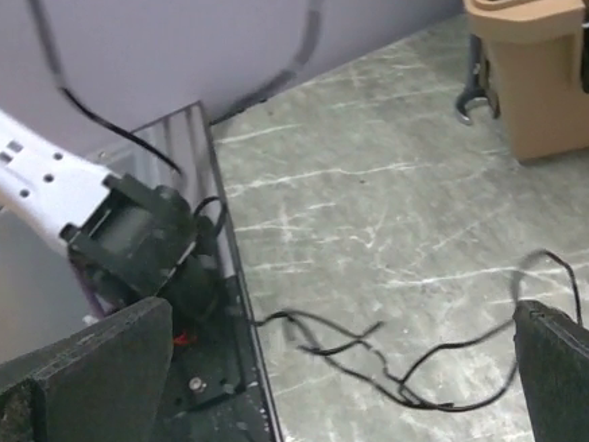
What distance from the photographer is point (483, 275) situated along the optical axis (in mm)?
459

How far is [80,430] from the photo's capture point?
0.106 meters

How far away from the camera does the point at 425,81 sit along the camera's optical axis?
2.053 ft

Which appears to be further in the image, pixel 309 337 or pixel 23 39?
pixel 23 39

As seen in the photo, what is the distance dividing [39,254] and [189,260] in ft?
0.874

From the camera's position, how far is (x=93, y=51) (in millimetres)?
666

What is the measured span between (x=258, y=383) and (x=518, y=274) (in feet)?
0.745

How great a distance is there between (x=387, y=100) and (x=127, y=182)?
309 mm

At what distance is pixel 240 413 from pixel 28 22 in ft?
1.478

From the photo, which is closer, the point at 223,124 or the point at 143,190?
the point at 143,190

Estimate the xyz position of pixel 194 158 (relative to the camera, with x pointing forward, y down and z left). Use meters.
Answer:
(0.681, -0.070, 0.110)

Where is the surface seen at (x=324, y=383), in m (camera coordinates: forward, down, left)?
(0.456, 0.128, -0.024)

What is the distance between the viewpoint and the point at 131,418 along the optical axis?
12.7cm

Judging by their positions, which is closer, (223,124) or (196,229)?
(196,229)

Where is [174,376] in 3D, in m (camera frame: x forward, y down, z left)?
(0.499, 0.131, 0.099)

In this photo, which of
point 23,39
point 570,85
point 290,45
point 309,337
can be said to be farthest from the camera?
point 290,45

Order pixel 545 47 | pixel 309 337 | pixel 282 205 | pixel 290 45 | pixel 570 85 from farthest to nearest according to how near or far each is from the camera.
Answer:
pixel 290 45 → pixel 282 205 → pixel 309 337 → pixel 570 85 → pixel 545 47

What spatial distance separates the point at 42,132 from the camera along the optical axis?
2.394ft

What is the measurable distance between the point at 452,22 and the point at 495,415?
0.465 metres

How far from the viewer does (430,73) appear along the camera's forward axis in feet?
2.072

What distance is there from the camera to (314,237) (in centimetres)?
54.9

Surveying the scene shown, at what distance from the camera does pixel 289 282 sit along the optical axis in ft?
1.735

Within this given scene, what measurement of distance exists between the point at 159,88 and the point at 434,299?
42.7 centimetres
